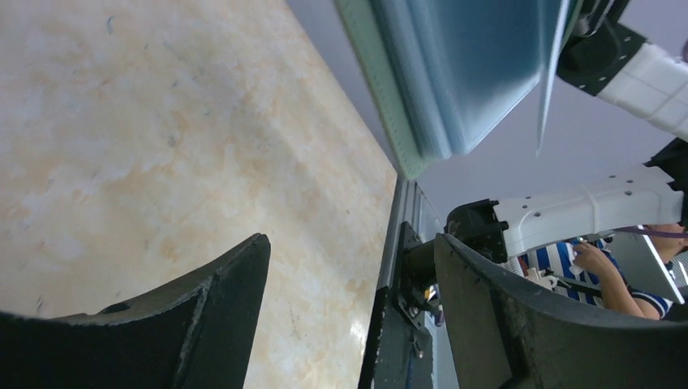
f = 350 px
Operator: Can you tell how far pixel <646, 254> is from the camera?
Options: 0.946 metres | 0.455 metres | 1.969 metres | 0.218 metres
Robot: 0.946 metres
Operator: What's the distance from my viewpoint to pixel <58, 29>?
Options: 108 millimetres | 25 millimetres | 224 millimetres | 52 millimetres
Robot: 224 millimetres
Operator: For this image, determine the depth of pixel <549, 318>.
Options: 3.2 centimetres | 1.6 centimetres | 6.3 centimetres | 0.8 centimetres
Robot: 6.3 centimetres
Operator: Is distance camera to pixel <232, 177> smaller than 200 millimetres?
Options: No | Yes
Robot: No
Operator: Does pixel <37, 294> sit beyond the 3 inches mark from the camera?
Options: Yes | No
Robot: Yes
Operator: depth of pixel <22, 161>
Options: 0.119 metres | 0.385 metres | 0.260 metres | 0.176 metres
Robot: 0.176 metres
